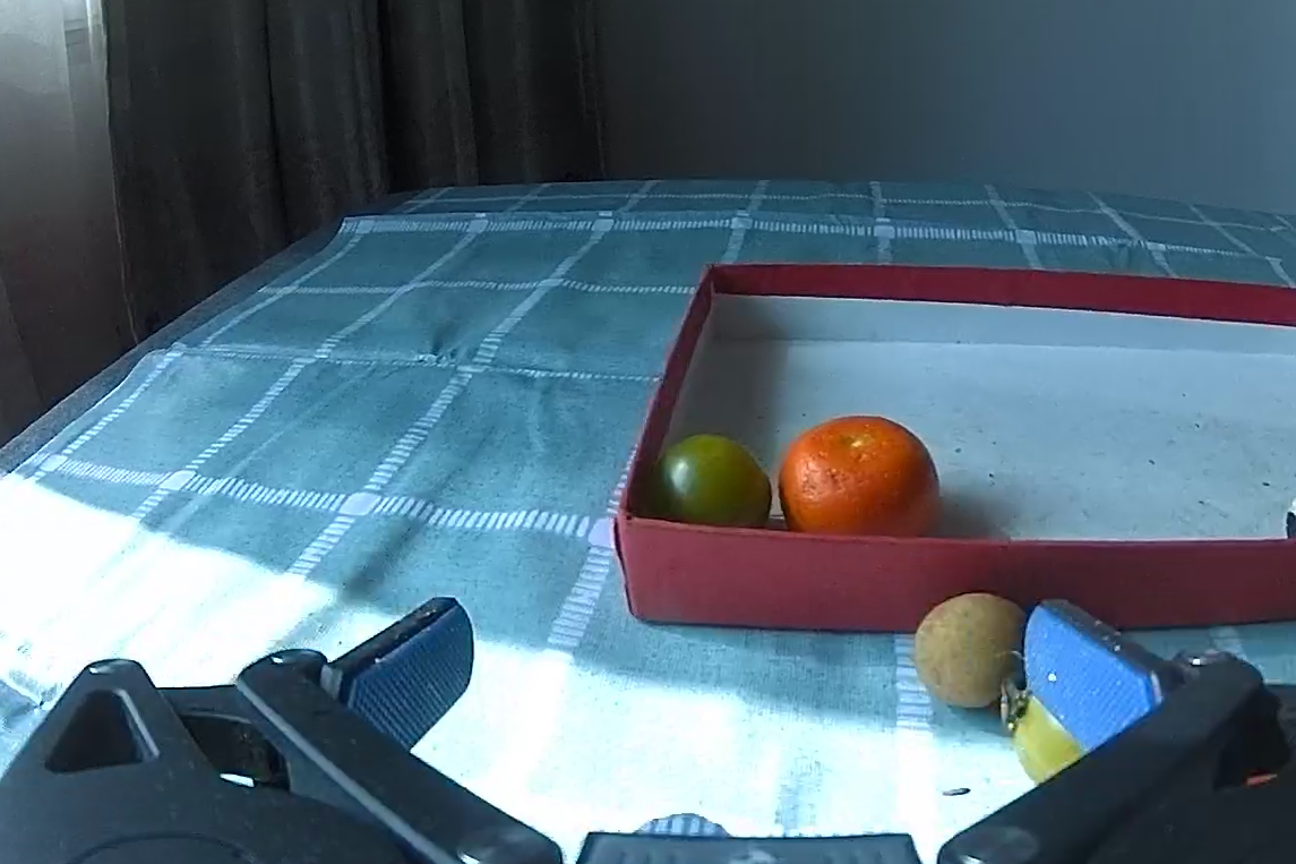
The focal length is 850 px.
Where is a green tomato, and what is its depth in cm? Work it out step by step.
Pixel: (713, 478)
Edges: (657, 475), (770, 484)
Apparent size = sqrt((770 - 657)**2 + (484 - 475)**2) = 113 px
Physical size ~ 3.1 cm
Depth = focal length * physical size / apparent size = 850 * 3.1 / 113 = 23.3 cm
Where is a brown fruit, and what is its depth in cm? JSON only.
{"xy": [968, 648], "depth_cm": 17.7}
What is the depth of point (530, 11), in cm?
111.5
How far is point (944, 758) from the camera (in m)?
0.17
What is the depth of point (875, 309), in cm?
36.1
